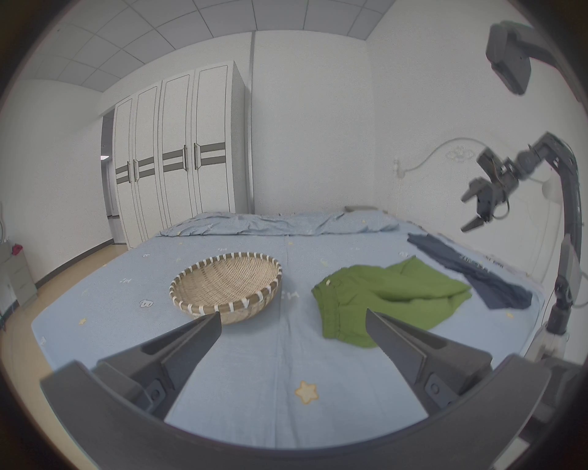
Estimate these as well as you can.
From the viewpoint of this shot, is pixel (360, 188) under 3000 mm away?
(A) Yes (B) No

A

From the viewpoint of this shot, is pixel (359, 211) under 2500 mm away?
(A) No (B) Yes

B

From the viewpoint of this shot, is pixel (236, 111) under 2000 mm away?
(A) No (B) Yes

B

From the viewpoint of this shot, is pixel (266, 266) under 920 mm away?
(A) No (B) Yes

B

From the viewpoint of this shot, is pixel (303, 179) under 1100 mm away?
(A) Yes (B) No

B

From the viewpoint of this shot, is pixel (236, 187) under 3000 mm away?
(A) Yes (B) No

A

